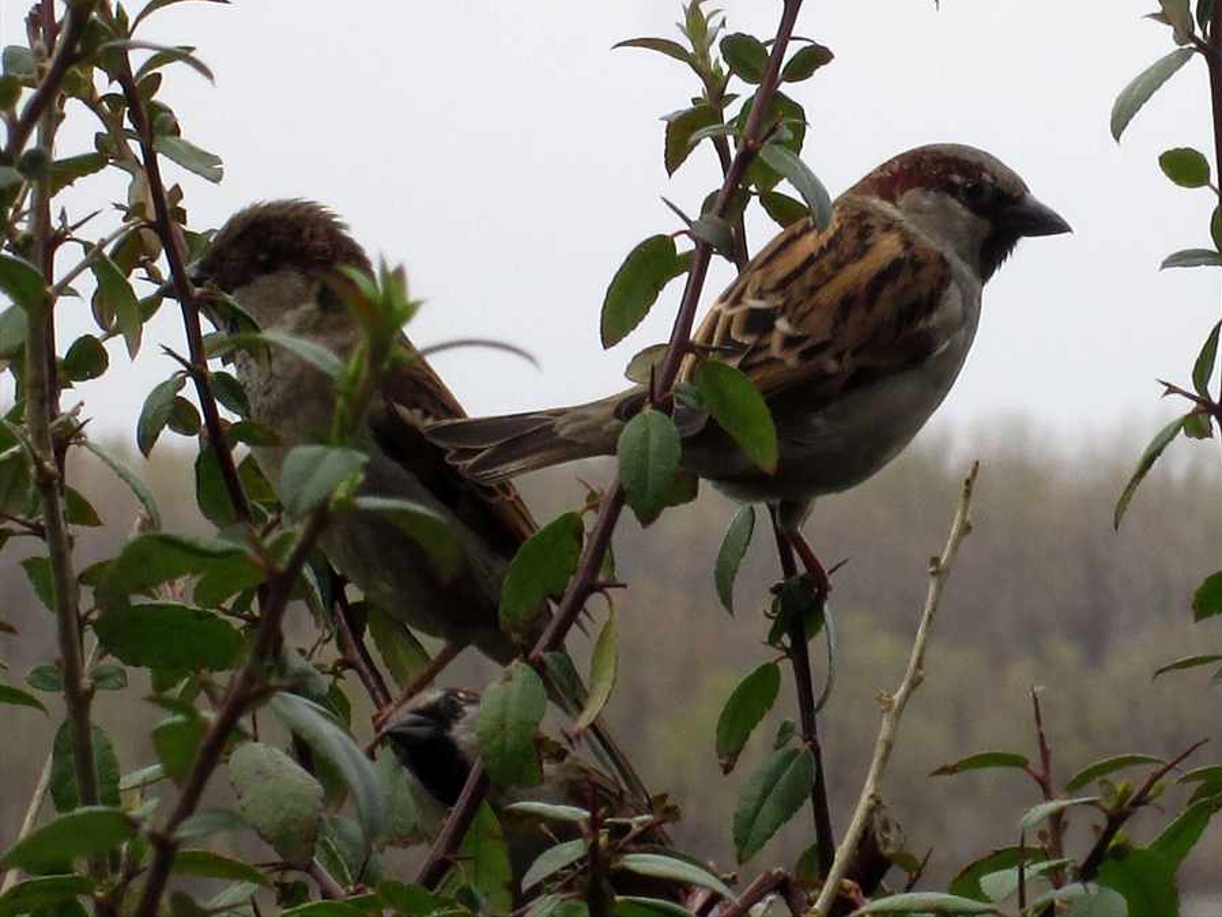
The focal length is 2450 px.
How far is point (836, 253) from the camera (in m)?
0.874
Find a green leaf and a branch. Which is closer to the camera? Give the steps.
Green leaf: at (336, 755), depth ≈ 45.7 cm
Branch: at (184, 293), depth ≈ 59.4 cm
Compare the depths: 45.7 < 59.4
Closer to the camera: green leaf
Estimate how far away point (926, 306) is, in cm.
88.1
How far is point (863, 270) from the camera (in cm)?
87.5
